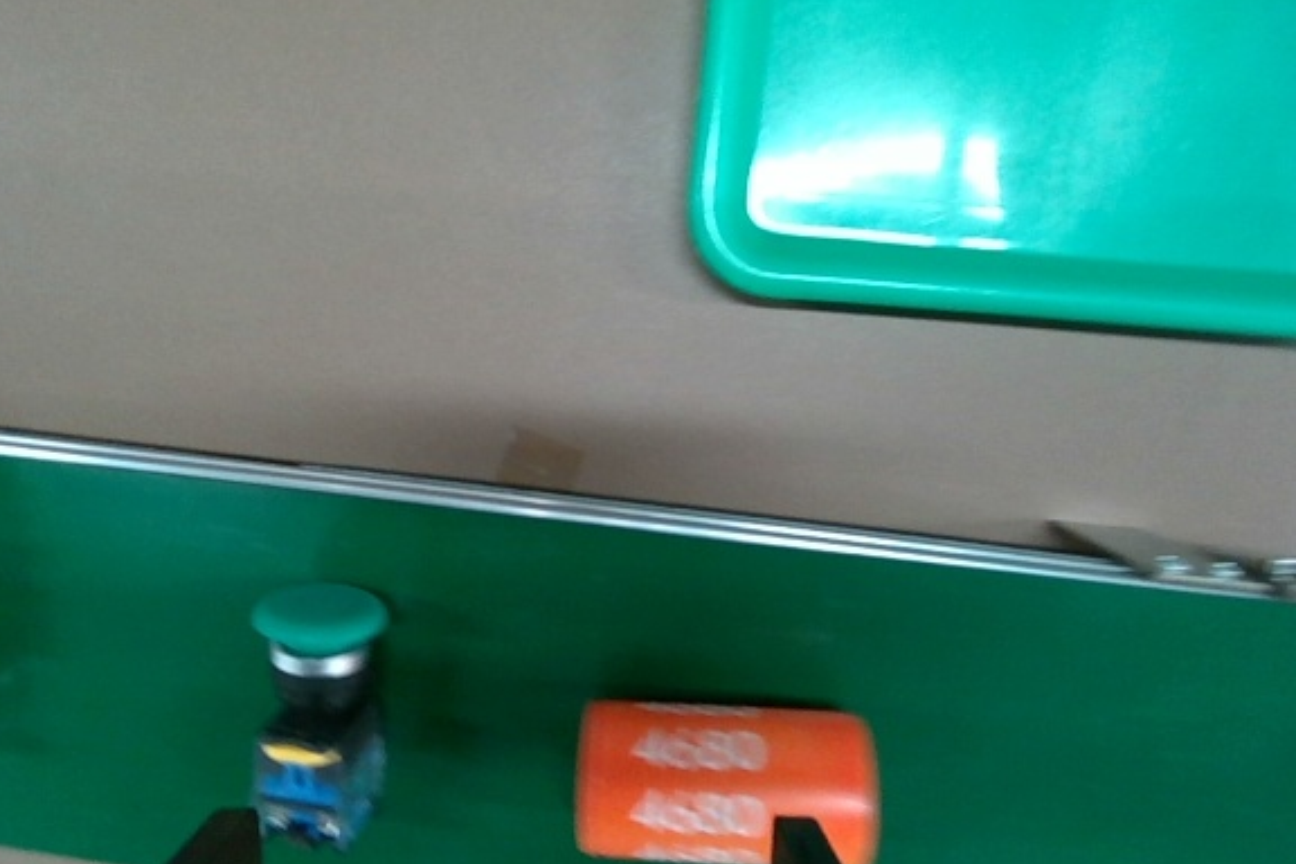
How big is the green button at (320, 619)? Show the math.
Actual size ~ 4.0 cm
Edges: (253, 619), (388, 619)
Apparent size = 388 - 253 = 135 px
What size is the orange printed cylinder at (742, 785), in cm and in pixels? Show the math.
Actual size ~ 8.2 cm
Edges: (579, 776), (876, 793)
Apparent size = sqrt((876 - 579)**2 + (793 - 776)**2) = 297 px
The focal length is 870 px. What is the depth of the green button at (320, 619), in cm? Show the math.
Distance = focal length * actual size / apparent size = 870 * 4.0 / 135 = 25.8 cm
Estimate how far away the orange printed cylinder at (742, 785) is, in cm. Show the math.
Distance = focal length * actual size / apparent size = 870 * 8.2 / 297 = 24.0 cm
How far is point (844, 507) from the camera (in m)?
0.322
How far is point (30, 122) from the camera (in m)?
0.320
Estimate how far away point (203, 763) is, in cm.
29.7
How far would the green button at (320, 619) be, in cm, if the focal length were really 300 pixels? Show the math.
Distance = focal length * actual size / apparent size = 300 * 4.0 / 135 = 8.9 cm
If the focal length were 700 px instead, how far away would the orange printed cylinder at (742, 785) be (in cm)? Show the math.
Distance = focal length * actual size / apparent size = 700 * 8.2 / 297 = 19.3 cm
